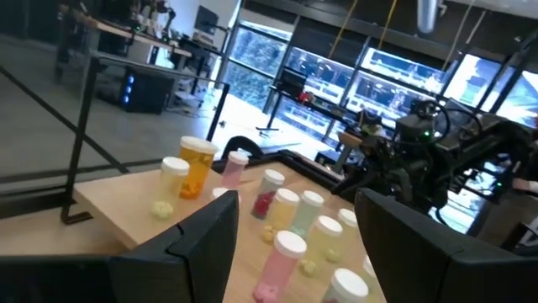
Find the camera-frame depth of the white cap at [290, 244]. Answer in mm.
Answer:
217
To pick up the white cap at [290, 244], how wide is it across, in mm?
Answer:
27
